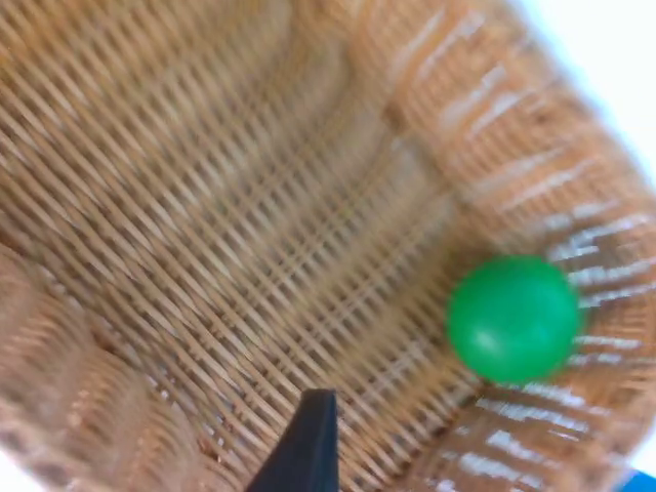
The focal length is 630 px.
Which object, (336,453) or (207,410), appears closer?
(336,453)

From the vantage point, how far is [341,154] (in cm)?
24.1

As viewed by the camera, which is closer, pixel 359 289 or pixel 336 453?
pixel 336 453

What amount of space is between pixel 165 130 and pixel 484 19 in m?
0.12

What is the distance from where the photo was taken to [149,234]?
9.03 inches

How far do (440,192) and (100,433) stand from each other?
14.8 centimetres

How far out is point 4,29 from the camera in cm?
21.8

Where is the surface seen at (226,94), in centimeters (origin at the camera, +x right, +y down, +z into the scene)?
(-3.9, -6.0, 23.3)

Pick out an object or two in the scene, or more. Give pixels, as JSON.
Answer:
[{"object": "ball", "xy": [513, 319]}]

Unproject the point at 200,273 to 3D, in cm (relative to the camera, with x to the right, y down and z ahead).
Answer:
(-4.9, 0.6, 23.3)

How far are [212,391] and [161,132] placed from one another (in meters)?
0.10

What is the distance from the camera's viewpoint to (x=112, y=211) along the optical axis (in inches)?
8.95

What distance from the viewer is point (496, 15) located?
194mm

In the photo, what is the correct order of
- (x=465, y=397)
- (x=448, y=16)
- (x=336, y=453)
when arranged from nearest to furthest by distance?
(x=336, y=453), (x=448, y=16), (x=465, y=397)

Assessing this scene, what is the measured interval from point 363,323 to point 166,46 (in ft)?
0.41

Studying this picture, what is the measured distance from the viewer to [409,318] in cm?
24.5

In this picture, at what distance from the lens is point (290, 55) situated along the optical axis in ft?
0.78

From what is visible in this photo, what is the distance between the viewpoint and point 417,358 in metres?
0.25
